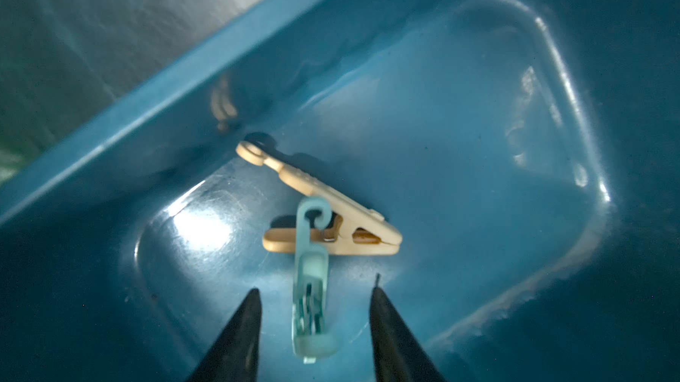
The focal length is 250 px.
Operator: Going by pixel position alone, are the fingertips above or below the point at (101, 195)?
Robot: below
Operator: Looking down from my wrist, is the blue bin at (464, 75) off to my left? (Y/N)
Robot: N
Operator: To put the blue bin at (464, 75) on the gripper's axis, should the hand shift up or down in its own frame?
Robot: up
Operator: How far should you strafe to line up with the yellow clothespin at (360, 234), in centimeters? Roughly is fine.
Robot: right 2 cm
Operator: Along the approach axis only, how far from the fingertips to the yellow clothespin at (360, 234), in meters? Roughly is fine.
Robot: roughly 0.02 m
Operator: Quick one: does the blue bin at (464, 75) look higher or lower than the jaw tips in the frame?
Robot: higher
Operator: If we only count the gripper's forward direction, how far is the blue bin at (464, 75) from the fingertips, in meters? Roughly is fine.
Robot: roughly 0.05 m
